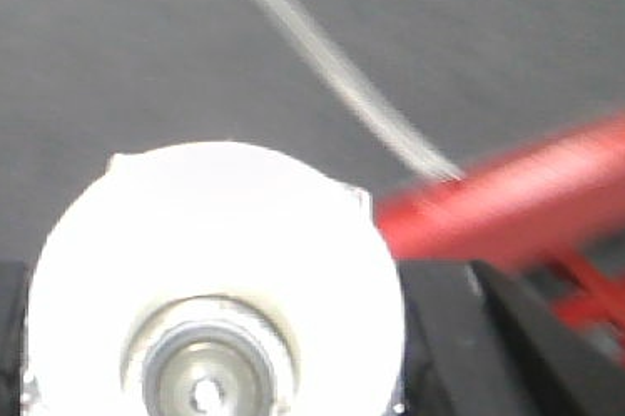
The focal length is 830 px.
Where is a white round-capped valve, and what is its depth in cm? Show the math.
Position in the image: (216, 331)
Edge pixels: (27, 332), (403, 332)
Apparent size = 403 − 27 = 376 px
Physical size ≈ 4.5 cm
Distance from the camera = focal length × physical size / apparent size = 830 × 4.5 / 376 = 9.9 cm
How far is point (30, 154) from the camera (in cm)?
52.5
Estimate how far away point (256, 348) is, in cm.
11.1
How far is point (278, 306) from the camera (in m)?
0.111
